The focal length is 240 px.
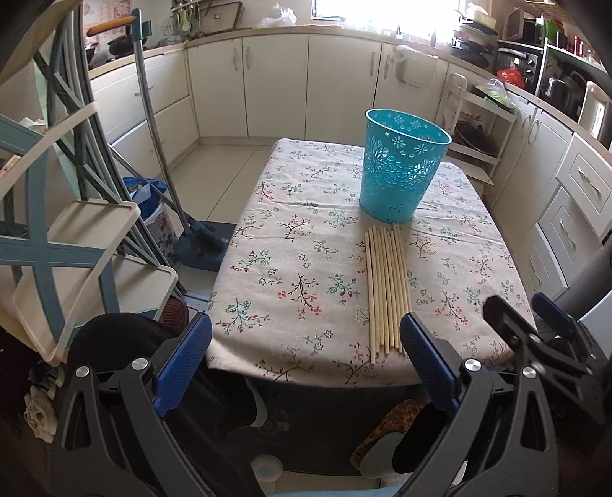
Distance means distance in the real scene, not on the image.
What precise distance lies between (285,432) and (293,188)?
0.602 metres

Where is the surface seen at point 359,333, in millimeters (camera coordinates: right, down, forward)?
(62, 96, 249)

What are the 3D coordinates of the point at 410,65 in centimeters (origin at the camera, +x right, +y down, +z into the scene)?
(50.2, -86.8, 77.6)

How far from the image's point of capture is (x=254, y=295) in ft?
0.900

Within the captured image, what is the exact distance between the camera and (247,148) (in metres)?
1.419

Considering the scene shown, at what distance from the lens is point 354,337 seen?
9.71 inches

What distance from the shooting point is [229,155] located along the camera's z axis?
1.364 metres

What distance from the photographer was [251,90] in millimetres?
1127

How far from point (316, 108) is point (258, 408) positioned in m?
1.387

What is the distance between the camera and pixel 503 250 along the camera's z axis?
1.116 feet

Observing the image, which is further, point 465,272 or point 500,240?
point 500,240

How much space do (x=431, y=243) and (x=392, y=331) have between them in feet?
0.604

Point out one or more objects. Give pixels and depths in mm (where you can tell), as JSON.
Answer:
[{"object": "teal perforated basket", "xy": [402, 172], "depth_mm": 296}, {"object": "floral tablecloth", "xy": [298, 245], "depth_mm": 334}, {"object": "mop", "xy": [161, 161], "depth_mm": 466}, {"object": "blue-and-cream shelf rack", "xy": [57, 237]}]

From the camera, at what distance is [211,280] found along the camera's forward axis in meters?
0.793

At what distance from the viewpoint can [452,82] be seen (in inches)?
31.00

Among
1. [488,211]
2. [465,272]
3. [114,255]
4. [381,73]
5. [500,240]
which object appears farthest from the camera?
[488,211]

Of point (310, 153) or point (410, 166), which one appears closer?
point (410, 166)

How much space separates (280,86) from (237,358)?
1349mm
